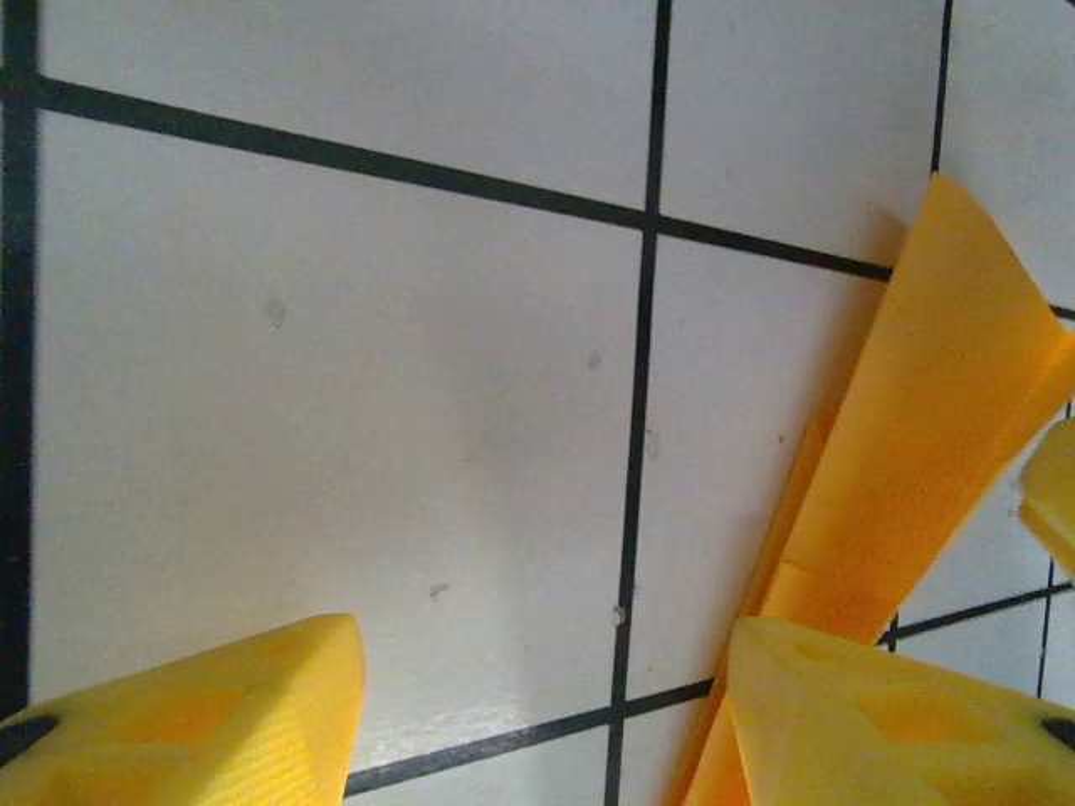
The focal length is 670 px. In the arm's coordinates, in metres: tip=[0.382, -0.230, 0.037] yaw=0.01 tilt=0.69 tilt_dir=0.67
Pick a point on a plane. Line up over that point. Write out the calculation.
Plane: at (924, 437)
Where the gripper would land: (460, 595)
Gap right in the image ≈ 0.137 m
Gap up in the image ≈ 0.021 m
Image right, in the arm's axes = (cos(yaw), sin(yaw)) = (cos(0.01), sin(0.01)) = (1.000, 0.010)
Image up, in the arm's axes = (-sin(yaw), cos(yaw)) = (-0.010, 1.000)
Move = gap right × image right + gap up × image up = 0.137 × (1.000, 0.010) + 0.021 × (-0.010, 1.000) = (0.137, 0.022) m
Target = tip + move = (0.382, -0.230) + (0.137, 0.022) = (0.519, -0.208) m
Length of the move = √(0.137² + 0.022²) = 0.139 m
Already lined up (within 0.02 m)? 0.139 ≥ 0.02, so no
